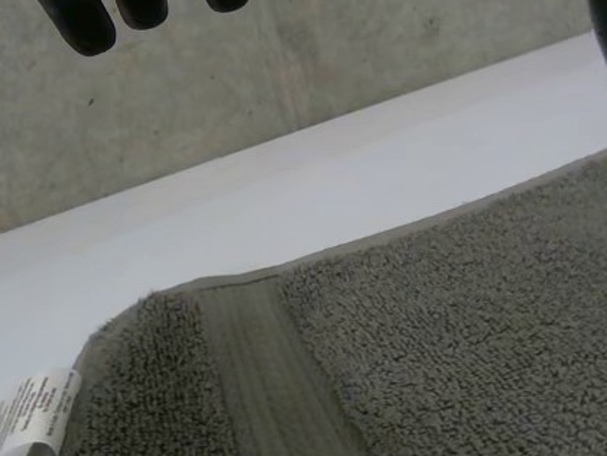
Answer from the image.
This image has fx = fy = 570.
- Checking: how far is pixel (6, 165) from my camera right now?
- 57.8 centimetres
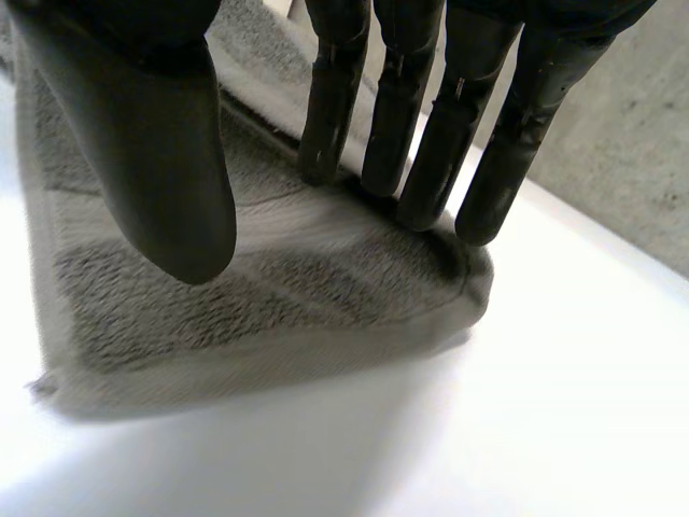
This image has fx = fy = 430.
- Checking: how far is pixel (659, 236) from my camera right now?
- 56.7 centimetres
